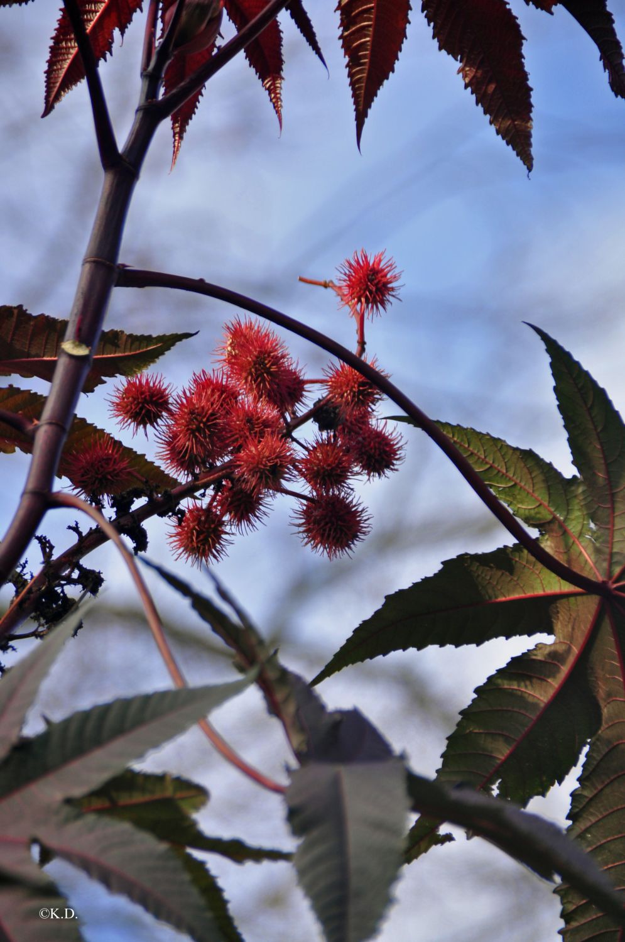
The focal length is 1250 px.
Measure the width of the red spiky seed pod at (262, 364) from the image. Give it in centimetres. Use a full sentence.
A gripper closing on the red spiky seed pod at (262, 364) needs an opening of about 2.3 centimetres.
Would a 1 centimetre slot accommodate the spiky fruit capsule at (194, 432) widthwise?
No.
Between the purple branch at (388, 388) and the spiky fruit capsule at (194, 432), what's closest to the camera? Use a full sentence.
In the comparison between the purple branch at (388, 388) and the spiky fruit capsule at (194, 432), the closer to the camera is the purple branch.
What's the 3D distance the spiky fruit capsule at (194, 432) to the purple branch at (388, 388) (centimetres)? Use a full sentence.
Going straight from the spiky fruit capsule at (194, 432) to the purple branch at (388, 388) covers 9.3 centimetres.
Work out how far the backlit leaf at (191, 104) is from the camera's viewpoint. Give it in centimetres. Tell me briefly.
The depth of the backlit leaf at (191, 104) is 48.0 centimetres.
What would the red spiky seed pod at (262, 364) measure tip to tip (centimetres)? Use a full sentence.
The estimate for the length of the red spiky seed pod at (262, 364) is 3.9 centimetres.
